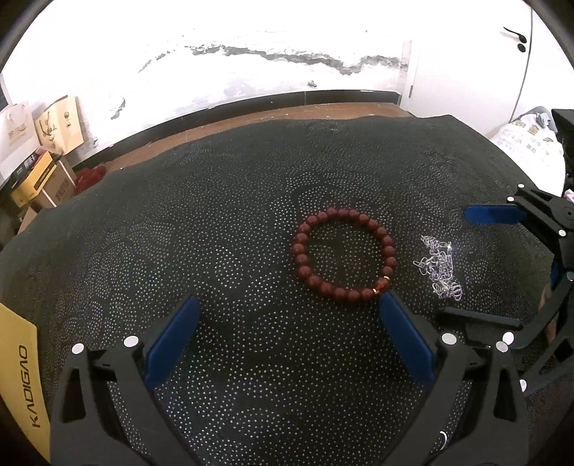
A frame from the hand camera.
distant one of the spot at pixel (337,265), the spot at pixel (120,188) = spot at pixel (120,188)
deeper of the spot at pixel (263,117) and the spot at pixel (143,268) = spot at pixel (263,117)
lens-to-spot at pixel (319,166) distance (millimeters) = 181
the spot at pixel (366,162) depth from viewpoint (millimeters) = 187
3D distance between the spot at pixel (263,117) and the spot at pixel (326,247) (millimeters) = 1278
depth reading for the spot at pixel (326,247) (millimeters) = 134
